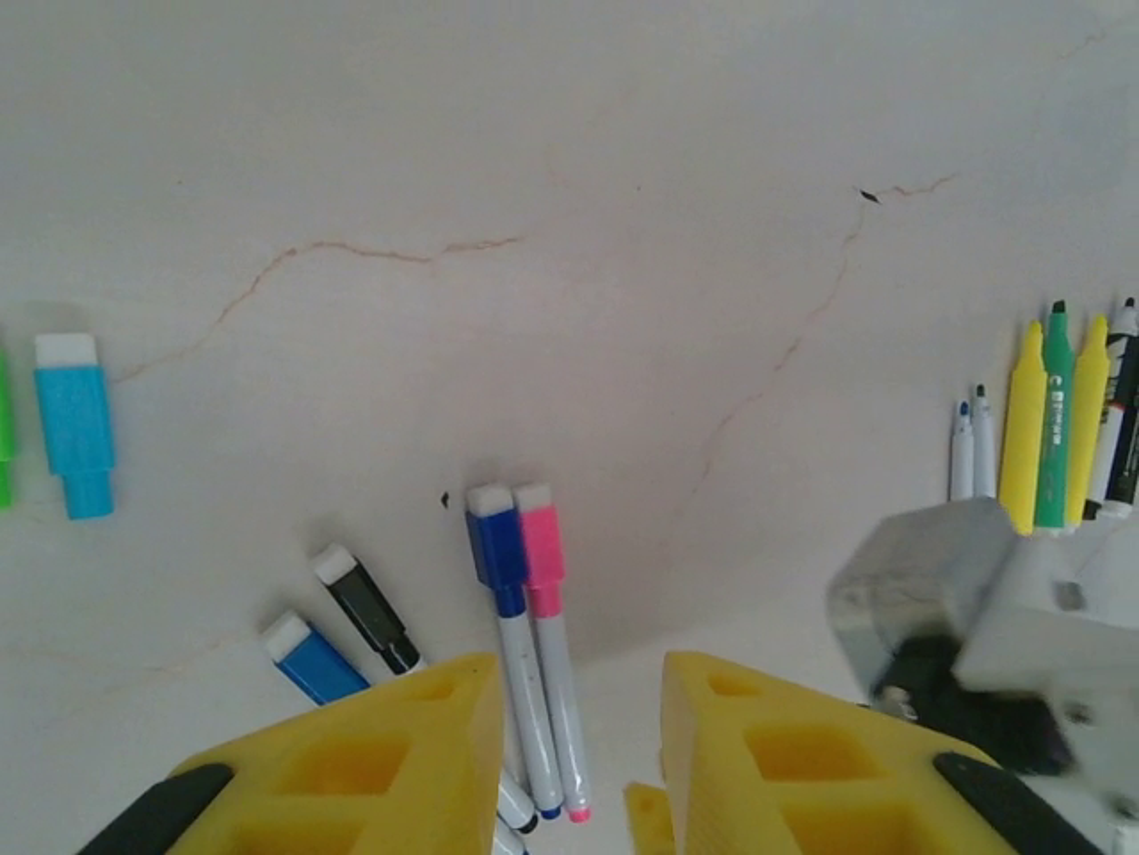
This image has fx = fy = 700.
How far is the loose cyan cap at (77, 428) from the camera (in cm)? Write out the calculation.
Physical size: about 4.3 cm
Edges: (63, 333), (91, 518)
Apparent size = sqrt((91 - 63)^2 + (518 - 333)^2) = 187 px
Distance = focal length * physical size / apparent size = 700 * 4.3 / 187 = 16.1 cm
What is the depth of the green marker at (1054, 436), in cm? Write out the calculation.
Physical size: about 11.7 cm
Edges: (1049, 526), (1063, 302)
Apparent size = sqrt((1063 - 1049)^2 + (526 - 302)^2) = 224 px
Distance = focal length * physical size / apparent size = 700 * 11.7 / 224 = 36.6 cm
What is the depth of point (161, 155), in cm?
16.9
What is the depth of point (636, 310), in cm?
24.0
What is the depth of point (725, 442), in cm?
26.3
